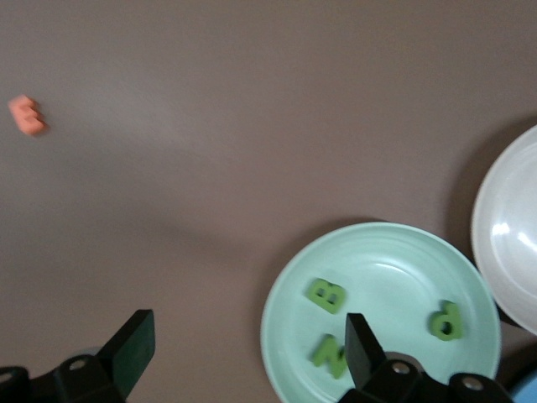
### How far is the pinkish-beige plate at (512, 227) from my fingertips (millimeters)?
255 mm away.

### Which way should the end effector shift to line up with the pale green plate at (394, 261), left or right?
right

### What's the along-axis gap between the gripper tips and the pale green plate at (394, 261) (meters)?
It's 0.125 m.

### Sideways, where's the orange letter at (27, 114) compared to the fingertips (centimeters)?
22.1 cm to the left or so.

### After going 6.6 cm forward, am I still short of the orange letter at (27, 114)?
yes

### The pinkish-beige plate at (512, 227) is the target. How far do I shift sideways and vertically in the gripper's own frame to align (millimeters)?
Move 222 mm to the right and 32 mm up.

